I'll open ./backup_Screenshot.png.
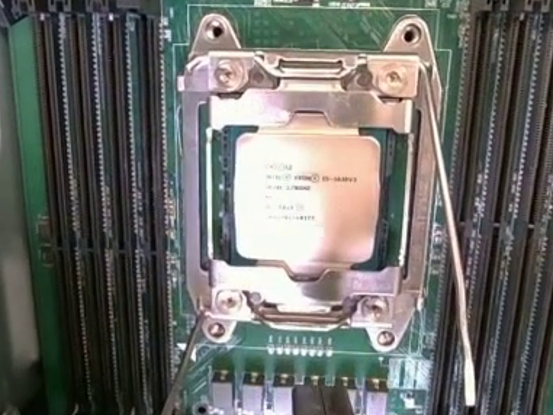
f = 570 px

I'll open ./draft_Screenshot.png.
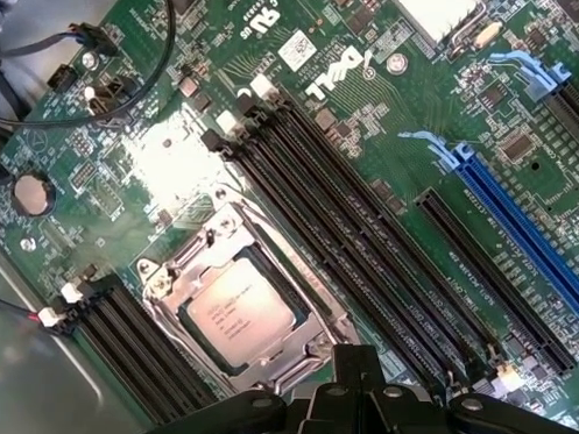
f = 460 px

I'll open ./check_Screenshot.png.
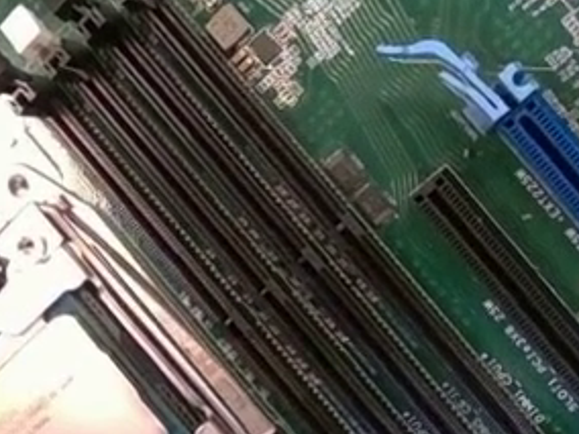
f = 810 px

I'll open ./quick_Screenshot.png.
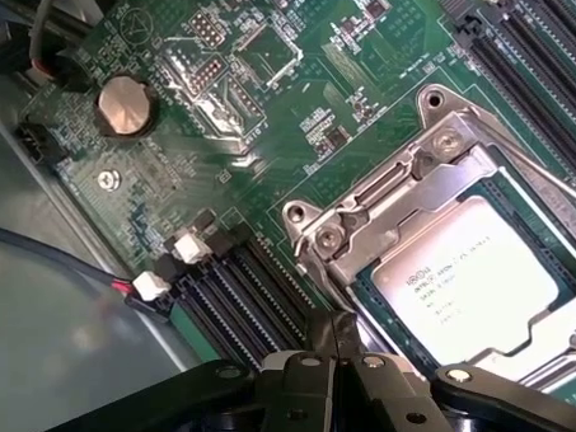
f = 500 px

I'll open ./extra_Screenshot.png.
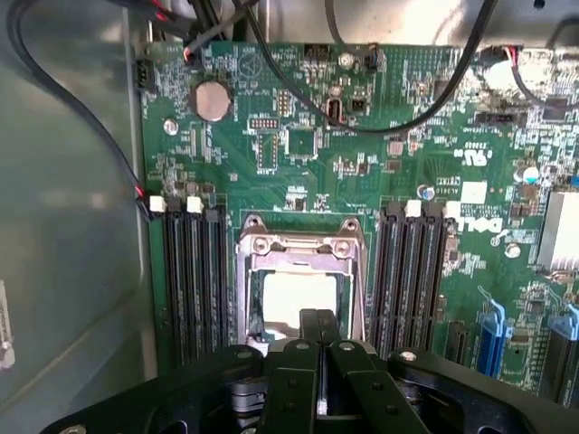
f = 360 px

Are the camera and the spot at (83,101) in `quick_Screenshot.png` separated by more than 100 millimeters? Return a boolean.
True
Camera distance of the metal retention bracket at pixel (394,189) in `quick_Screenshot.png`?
150 millimeters
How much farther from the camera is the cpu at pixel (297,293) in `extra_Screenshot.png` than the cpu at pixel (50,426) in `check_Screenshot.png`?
35 millimeters
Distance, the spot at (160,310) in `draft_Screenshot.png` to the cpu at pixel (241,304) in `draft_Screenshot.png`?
45 millimeters
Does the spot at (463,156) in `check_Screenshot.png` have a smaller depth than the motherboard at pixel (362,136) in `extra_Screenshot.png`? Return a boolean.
True
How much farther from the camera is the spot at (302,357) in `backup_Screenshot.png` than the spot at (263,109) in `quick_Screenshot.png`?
27 millimeters
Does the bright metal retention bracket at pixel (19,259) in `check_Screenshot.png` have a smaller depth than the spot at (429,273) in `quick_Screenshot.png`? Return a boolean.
False
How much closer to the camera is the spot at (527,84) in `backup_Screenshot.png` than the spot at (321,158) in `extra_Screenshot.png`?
35 millimeters
